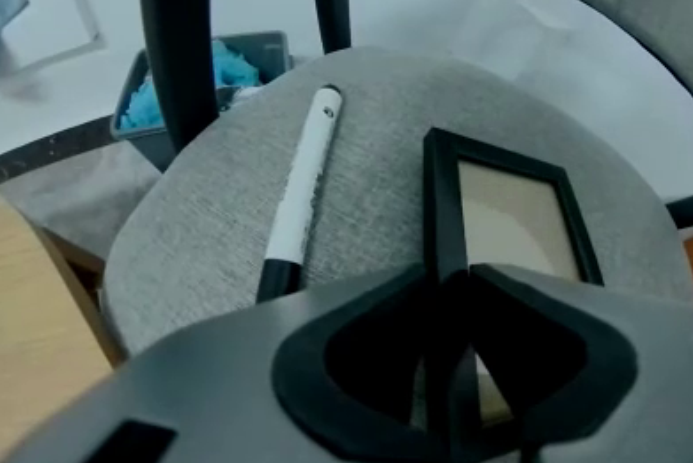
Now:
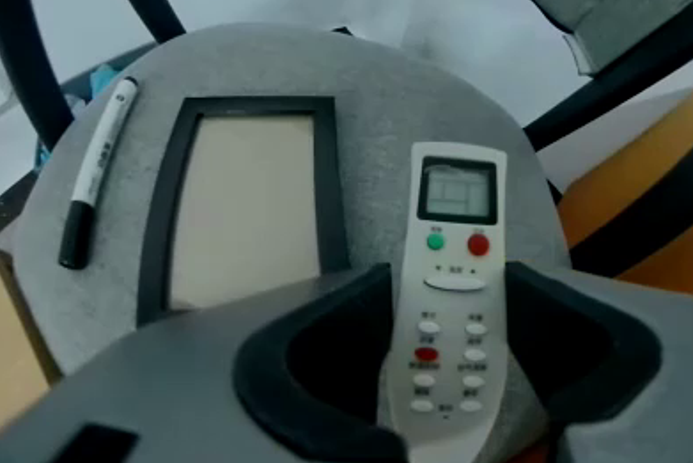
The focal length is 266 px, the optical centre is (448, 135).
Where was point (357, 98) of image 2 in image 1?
[566, 166]
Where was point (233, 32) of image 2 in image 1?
[429, 60]
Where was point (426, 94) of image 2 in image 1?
[608, 170]
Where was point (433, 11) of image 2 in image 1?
[546, 63]
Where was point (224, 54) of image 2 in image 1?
[432, 85]
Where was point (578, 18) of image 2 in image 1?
out of view
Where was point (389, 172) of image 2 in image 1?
[607, 249]
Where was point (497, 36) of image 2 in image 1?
[605, 101]
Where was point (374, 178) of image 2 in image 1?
[600, 253]
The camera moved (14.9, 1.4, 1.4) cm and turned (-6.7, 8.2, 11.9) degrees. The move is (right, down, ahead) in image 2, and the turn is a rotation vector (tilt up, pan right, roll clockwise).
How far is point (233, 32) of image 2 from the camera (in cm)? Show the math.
Match in image 1: (429, 60)
Lens distortion: too large to triangulate
Depth by eye ~ 21.7 cm
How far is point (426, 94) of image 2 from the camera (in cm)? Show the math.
Match in image 1: (608, 170)
Lens distortion: too large to triangulate
Depth by eye ~ 25.4 cm
